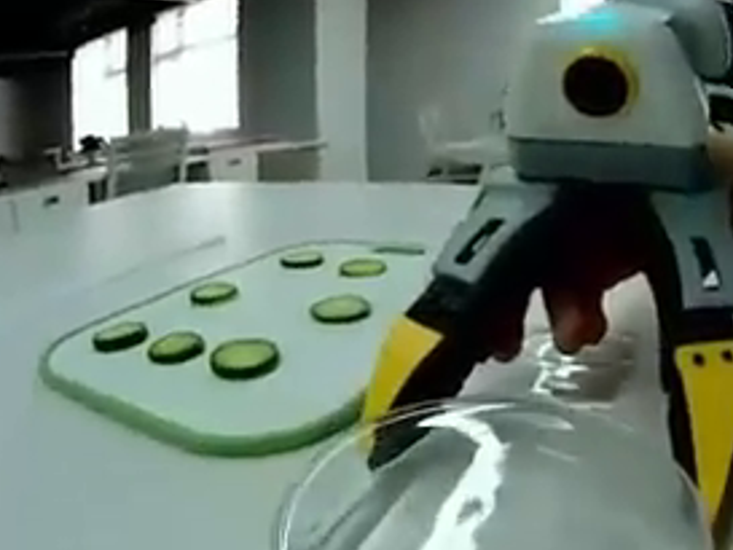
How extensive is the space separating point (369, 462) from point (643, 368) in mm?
149

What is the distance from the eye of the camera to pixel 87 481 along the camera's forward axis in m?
0.180

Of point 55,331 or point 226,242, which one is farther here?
point 226,242

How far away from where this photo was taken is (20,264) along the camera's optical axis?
57.3 cm

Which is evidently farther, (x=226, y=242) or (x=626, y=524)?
(x=226, y=242)

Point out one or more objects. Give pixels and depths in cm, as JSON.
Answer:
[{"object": "green board", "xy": [140, 390], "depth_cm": 23.5}]

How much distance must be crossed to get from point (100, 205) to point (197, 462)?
100.2cm

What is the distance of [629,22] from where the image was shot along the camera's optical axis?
165mm

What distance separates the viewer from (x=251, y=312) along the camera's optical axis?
1.080 feet

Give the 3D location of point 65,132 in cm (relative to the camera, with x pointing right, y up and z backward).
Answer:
(-365.3, 169.2, -595.4)

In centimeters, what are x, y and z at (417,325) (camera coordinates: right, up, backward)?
(1.7, -1.7, -19.1)

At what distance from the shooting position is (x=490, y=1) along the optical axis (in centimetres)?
453.7

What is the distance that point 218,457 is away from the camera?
0.635 ft

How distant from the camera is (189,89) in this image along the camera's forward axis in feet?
18.283

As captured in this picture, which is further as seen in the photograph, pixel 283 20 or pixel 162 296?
pixel 283 20

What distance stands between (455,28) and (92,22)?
13.336ft

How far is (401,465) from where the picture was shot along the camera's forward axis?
154 mm

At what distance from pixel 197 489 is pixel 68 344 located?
0.564ft
